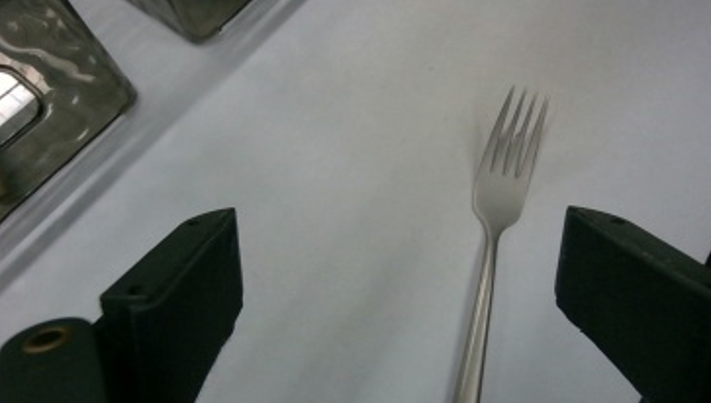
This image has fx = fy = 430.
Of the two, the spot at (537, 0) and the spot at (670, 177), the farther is the spot at (537, 0).
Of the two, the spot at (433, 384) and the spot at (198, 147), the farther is the spot at (198, 147).
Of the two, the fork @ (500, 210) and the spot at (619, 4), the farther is the spot at (619, 4).
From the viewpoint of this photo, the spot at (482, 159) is 20.3 cm away.
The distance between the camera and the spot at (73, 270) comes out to 18.6 cm.
